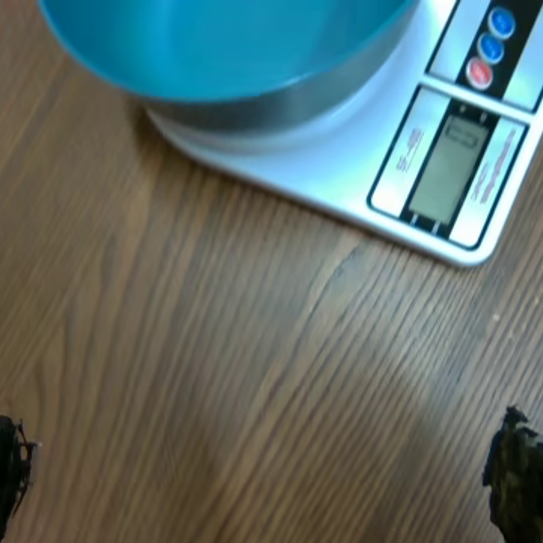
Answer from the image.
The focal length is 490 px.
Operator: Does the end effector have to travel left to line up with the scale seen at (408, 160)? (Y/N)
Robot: N
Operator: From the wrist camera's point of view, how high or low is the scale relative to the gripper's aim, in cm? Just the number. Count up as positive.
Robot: +1.8
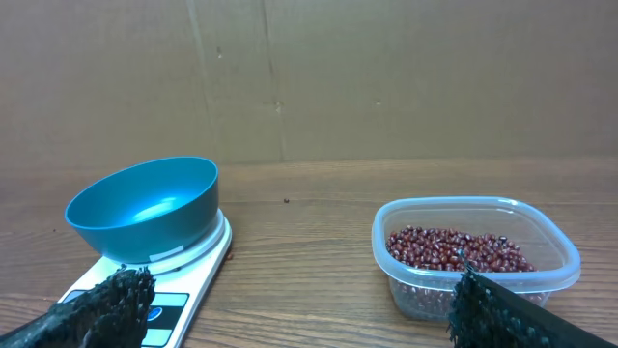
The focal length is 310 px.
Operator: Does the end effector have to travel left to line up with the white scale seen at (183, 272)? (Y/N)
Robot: Y
